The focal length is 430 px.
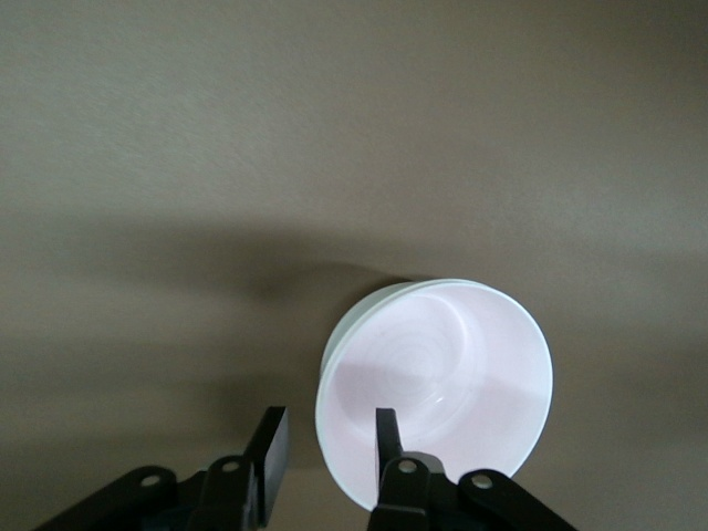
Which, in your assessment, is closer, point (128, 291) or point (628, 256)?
point (128, 291)

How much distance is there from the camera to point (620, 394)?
30.8 cm

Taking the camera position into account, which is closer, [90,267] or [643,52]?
[90,267]

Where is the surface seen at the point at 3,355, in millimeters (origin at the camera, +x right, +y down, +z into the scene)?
(-160, 39, 193)

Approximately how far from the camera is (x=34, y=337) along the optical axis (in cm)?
19.5

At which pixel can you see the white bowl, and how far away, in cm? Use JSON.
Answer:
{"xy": [352, 328], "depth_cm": 19.7}

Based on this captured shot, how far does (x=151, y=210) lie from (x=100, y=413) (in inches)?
4.08

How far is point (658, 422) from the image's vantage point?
327 mm

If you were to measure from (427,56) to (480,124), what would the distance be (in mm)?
46

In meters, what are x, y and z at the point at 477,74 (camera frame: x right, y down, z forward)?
(0.064, -0.105, 0.229)

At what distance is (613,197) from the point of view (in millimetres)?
271

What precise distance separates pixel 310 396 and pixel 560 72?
232mm

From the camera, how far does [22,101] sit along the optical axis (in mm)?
177

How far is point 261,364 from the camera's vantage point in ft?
0.746

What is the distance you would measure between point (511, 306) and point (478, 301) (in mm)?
17

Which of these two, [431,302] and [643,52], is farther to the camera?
[643,52]

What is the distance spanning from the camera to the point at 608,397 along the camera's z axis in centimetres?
30.6

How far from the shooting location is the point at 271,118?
0.205 metres
